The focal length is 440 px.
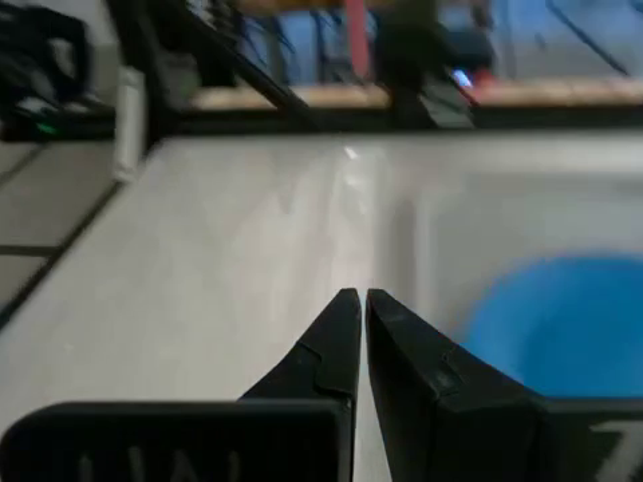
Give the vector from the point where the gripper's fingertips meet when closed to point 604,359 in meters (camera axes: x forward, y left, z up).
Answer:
(0.204, -0.195, -0.068)

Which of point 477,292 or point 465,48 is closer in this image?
point 477,292

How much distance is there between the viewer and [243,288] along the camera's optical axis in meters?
0.410

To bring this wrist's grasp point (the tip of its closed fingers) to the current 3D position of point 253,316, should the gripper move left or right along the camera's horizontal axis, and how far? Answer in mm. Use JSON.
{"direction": "left", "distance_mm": 71}

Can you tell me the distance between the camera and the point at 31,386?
34.4 cm

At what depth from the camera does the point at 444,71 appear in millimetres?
547

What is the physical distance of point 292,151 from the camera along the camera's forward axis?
609mm

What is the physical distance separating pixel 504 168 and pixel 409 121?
14.8 cm

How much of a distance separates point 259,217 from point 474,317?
26.2cm

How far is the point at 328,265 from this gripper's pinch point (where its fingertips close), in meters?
0.313

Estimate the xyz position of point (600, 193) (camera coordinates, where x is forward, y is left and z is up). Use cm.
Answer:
(47.3, -30.8, 5.2)

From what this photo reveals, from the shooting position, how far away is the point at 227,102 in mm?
728

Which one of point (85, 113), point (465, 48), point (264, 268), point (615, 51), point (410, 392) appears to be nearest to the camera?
point (410, 392)

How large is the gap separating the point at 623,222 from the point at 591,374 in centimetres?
20.4

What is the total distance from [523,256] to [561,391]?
0.474 ft

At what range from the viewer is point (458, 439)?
0.049 metres

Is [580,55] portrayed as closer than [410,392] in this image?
No

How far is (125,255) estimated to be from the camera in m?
0.464

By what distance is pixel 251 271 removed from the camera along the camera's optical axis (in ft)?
1.401

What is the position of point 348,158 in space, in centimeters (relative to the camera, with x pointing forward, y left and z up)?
(58.1, -3.7, 10.9)

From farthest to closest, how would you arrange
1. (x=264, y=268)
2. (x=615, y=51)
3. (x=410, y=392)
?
(x=615, y=51) → (x=264, y=268) → (x=410, y=392)

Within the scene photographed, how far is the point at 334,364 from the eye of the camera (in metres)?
0.068

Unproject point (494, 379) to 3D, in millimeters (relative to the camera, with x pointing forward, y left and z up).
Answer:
(63, -25, -20)

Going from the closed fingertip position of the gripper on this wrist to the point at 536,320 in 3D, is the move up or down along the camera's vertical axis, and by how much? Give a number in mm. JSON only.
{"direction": "down", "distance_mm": 46}

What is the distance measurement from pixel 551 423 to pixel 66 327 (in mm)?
436

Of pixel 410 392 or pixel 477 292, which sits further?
pixel 477 292

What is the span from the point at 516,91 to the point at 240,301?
0.538 meters
